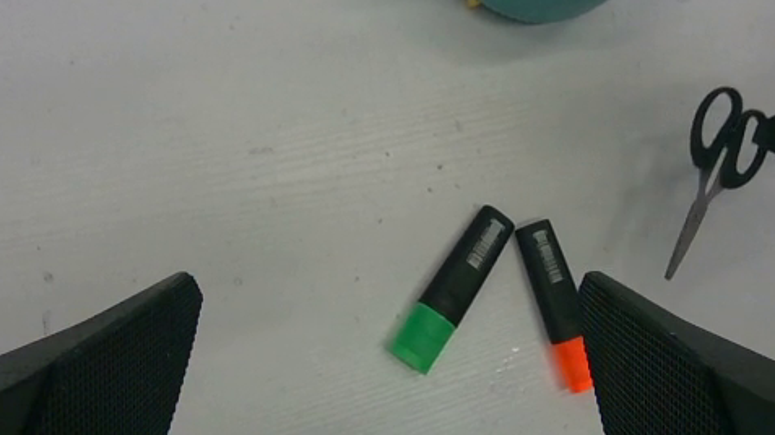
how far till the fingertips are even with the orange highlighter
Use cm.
12.1 cm
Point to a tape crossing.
I can't answer that: there isn't a tape crossing in the photo.
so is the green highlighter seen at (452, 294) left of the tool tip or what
nope
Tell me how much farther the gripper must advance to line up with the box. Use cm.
The camera can't see the box from here.
